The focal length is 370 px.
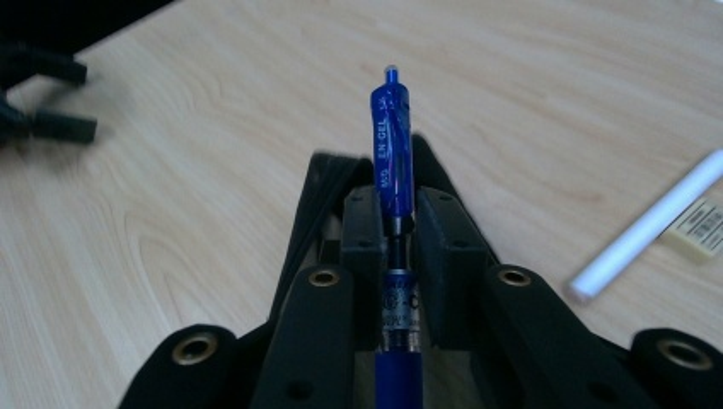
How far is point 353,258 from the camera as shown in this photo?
76 mm

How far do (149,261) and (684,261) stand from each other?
32.1 centimetres

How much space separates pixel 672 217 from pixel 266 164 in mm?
258

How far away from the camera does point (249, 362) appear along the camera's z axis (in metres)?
0.06

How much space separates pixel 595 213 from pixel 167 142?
31.9cm

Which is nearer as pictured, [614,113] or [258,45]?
[614,113]

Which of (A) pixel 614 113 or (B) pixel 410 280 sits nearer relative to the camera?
(B) pixel 410 280

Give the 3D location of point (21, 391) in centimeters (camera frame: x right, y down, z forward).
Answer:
(-19.2, 10.6, 20.9)

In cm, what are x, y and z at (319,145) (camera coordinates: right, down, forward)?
(-3.1, -4.4, 28.2)

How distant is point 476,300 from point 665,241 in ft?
0.65

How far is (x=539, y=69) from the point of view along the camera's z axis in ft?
0.98

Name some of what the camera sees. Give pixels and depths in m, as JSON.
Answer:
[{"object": "blue gel pen", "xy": [391, 145], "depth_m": 0.109}, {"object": "small pale eraser", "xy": [699, 229], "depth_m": 0.197}]

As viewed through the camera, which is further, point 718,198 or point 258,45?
point 258,45

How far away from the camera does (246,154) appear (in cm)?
28.7

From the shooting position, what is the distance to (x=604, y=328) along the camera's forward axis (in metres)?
0.19

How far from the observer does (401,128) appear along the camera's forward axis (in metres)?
0.11

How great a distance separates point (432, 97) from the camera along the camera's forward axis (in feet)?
0.97

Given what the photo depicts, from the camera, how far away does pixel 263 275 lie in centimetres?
22.9
